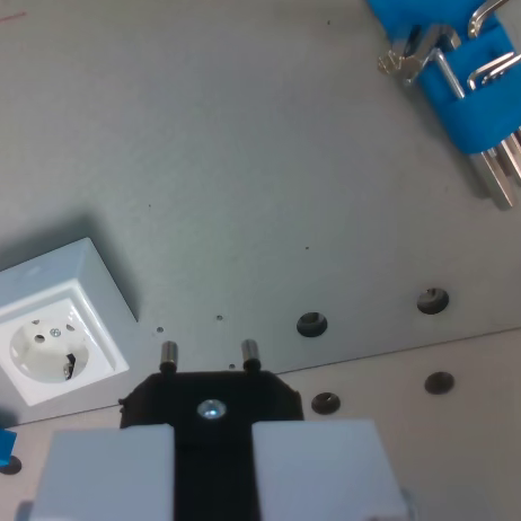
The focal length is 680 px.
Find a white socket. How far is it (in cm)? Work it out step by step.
Location: (52, 320)
Opposite edges: (29, 261), (79, 387)
Span in the image = √((79 - 29)² + (387 - 261)²) = 136 px
True span ≈ 7.3 cm
Distance from the camera = focal length · true span / span in the image = 680 · 7.3 / 136 = 36.5 cm
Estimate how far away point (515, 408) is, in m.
0.433
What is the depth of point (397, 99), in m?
0.337
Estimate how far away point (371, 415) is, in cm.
43.3
